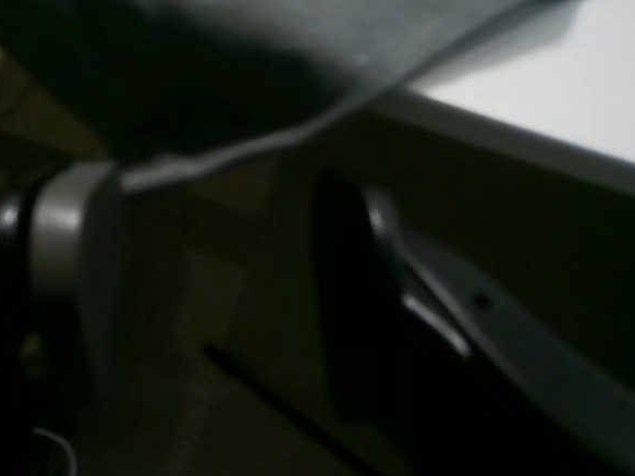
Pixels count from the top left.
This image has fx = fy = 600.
### Compare the point near (x=268, y=139) with point (x=495, y=307): which one is closer to the camera?
Point (x=495, y=307)

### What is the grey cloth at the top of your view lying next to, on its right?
The grey cloth is next to a white surface with a straight edge.

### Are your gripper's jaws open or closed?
Open

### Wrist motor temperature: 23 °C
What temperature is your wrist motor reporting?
23 °C

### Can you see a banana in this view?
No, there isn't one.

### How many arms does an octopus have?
An octopus has eight arms.

